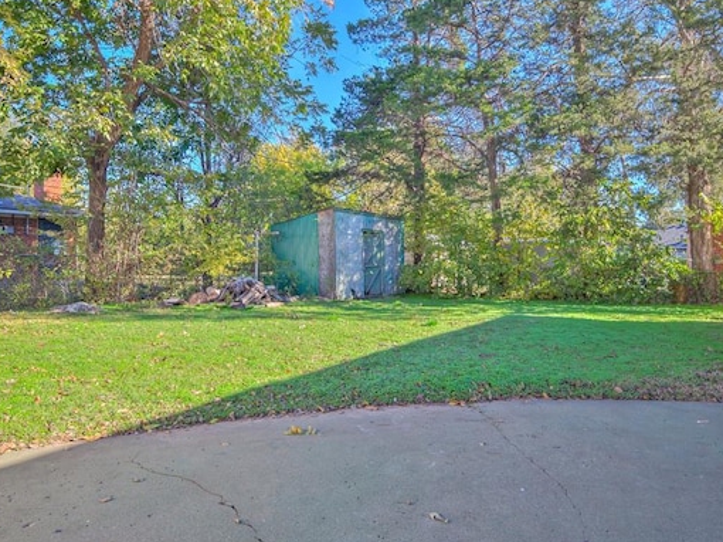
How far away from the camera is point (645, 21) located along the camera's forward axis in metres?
11.9

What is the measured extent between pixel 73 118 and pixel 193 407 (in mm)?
8166

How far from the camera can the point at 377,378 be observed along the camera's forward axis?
5007mm

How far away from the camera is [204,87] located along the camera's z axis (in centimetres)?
1226

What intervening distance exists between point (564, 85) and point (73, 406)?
44.8 ft

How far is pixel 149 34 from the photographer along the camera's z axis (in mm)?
11241

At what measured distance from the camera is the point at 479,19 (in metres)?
15.1

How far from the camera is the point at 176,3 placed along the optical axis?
969 centimetres

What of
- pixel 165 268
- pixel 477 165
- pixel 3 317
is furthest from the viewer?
pixel 477 165

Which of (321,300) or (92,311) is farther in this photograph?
(321,300)

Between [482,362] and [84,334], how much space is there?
5.58m

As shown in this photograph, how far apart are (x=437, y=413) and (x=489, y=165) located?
489 inches

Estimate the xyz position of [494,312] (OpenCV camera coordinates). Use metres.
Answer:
(2.79, 0.87, 10.36)

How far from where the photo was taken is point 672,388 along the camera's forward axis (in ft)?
14.6

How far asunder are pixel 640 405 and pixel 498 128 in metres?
10.6

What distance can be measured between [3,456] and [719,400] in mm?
5394

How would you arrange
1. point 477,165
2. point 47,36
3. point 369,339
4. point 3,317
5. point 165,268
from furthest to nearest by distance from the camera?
point 477,165 > point 165,268 > point 47,36 > point 3,317 > point 369,339

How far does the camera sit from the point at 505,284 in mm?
14072

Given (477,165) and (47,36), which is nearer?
(47,36)

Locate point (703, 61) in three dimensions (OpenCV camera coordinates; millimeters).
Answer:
(8303, -5070, 11495)

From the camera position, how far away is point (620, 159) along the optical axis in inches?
501

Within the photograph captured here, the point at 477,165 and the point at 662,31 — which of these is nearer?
the point at 662,31

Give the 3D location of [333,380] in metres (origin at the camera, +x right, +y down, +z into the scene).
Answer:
(-0.26, 1.08, 4.97)
